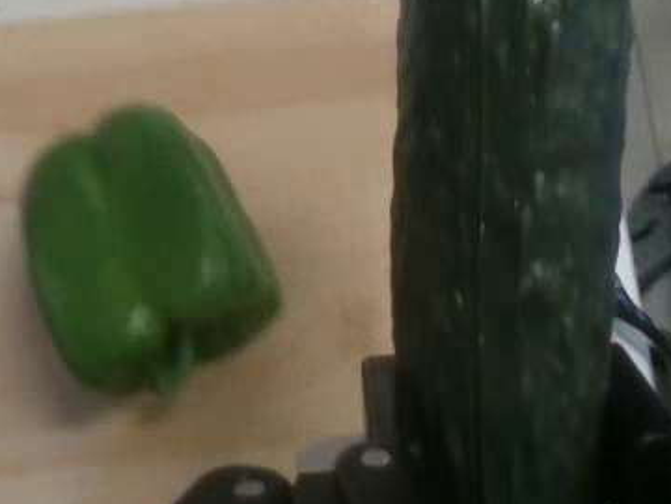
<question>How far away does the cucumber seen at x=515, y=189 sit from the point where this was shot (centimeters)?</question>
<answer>I'd say 15.0 centimeters.</answer>
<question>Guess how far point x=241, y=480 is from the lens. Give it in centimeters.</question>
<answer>The depth is 13.6 centimeters.</answer>
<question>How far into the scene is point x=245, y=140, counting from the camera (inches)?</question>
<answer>Its depth is about 15.7 inches.</answer>
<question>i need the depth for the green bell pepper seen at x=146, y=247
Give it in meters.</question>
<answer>I'd say 0.326 meters.</answer>
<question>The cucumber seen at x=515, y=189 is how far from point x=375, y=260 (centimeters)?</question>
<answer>Straight line: 24.0 centimeters.</answer>
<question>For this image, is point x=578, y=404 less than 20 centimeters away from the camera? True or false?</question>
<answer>True</answer>
